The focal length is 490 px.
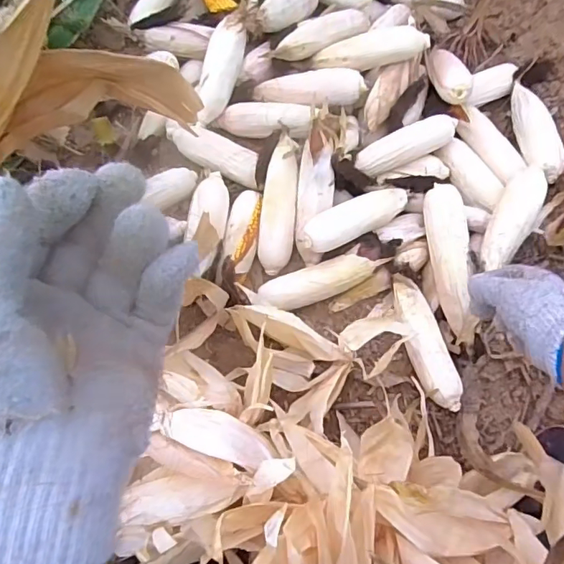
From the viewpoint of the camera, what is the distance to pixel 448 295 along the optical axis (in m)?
0.746

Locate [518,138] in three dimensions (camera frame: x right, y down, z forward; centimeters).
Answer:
(40.6, -24.7, 84.3)

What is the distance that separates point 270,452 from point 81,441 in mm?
473

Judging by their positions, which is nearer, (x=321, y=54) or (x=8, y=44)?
(x=8, y=44)

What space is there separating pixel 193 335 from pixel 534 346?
1.362ft

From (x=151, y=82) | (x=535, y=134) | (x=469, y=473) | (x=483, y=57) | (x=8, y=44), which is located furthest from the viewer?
(x=483, y=57)

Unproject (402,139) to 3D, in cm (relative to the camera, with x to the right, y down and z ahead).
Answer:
(19.9, -23.5, 81.3)

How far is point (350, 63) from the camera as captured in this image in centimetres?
87.0

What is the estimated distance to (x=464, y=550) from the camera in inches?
20.46

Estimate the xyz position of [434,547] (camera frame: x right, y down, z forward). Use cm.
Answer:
(16.5, 28.7, 52.3)

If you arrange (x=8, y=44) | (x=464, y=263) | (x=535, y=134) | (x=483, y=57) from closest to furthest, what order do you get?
(x=8, y=44) < (x=464, y=263) < (x=535, y=134) < (x=483, y=57)

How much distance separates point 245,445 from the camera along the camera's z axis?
24.42 inches

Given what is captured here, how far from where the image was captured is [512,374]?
737mm

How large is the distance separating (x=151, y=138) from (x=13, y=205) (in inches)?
30.59

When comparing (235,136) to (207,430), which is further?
(235,136)

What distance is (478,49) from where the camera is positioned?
94.5 cm

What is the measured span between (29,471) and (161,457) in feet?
1.596

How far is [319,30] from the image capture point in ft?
2.932

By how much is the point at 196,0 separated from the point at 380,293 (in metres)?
0.750

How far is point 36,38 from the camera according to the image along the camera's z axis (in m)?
0.498

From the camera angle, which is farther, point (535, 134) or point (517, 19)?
point (517, 19)

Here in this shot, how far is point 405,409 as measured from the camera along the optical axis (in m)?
0.741

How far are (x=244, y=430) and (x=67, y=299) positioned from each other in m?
0.443
